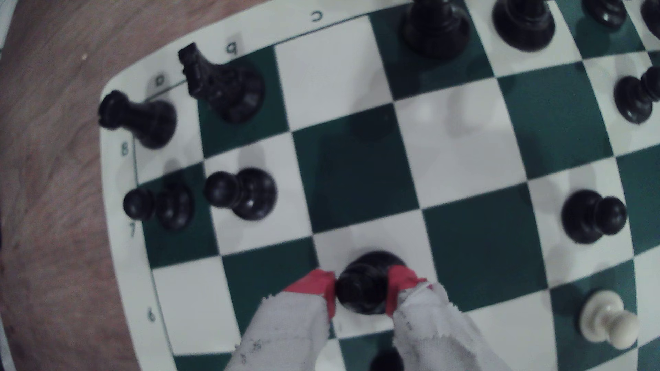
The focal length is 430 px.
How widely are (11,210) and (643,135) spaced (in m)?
0.351

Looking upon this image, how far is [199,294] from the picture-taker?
0.153 meters

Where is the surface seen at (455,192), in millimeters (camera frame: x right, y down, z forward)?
(35, -1, 135)

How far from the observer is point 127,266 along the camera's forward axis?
0.535 ft

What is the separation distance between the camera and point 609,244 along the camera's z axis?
121 millimetres

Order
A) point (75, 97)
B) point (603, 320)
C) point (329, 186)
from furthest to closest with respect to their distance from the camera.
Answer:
point (75, 97), point (329, 186), point (603, 320)

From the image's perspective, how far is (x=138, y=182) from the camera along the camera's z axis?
0.165 metres

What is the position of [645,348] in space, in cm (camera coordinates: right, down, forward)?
(11.7, 6.1, 11.1)

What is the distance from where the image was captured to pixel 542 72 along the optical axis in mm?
131

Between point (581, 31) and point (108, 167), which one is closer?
point (581, 31)

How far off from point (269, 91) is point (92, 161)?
10.1 centimetres

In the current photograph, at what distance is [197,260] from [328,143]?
0.068 metres

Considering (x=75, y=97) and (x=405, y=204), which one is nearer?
(x=405, y=204)

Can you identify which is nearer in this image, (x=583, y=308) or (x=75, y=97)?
(x=583, y=308)

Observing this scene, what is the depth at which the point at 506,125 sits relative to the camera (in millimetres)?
133

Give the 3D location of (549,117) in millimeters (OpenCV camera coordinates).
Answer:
(70, -26, 129)

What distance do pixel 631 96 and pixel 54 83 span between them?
0.295 m

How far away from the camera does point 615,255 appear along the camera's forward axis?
0.120 metres

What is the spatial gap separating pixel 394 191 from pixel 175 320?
0.336ft

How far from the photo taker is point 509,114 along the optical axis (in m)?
0.133

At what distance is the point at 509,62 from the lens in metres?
0.134

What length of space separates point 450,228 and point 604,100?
7.7cm

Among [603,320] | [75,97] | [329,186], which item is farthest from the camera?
[75,97]
